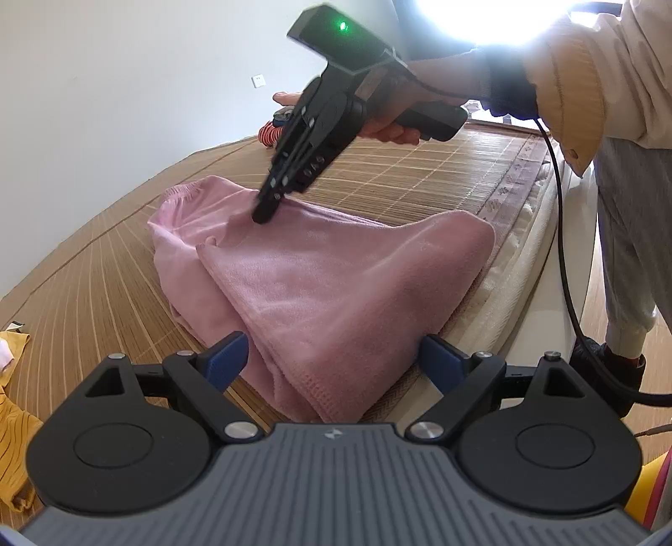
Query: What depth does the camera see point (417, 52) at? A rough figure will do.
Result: Roughly 110in.
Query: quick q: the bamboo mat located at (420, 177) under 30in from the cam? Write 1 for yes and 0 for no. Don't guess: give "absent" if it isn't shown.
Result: 1
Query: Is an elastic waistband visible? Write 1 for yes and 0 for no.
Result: 1
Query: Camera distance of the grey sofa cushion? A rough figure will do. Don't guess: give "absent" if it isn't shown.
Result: absent
